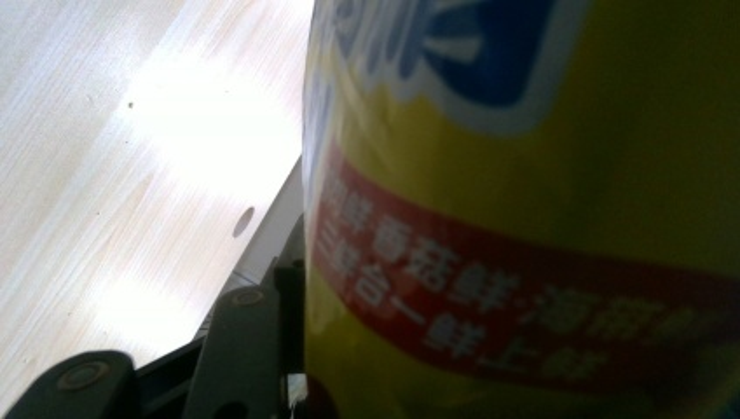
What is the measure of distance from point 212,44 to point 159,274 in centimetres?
26.1

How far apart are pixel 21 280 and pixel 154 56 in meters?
0.15

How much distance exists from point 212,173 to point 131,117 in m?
0.16

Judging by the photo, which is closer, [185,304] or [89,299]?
[89,299]

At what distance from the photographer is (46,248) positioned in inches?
8.98

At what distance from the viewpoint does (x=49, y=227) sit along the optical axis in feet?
0.73

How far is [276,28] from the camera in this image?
0.35 meters

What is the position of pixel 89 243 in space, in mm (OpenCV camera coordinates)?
(-196, 24, 264)

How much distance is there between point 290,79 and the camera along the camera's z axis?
1.468ft

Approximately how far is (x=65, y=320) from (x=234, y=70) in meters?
0.24

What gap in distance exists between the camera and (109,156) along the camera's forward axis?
0.773 ft

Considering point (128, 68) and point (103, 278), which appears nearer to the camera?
point (128, 68)

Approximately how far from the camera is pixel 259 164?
51.3 centimetres

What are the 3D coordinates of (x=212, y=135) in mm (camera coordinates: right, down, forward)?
(-145, -68, 348)

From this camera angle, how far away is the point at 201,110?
0.31 m

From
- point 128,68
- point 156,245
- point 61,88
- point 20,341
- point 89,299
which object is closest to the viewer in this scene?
point 61,88

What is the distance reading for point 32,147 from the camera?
18.3 centimetres

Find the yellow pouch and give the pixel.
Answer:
[524,210]
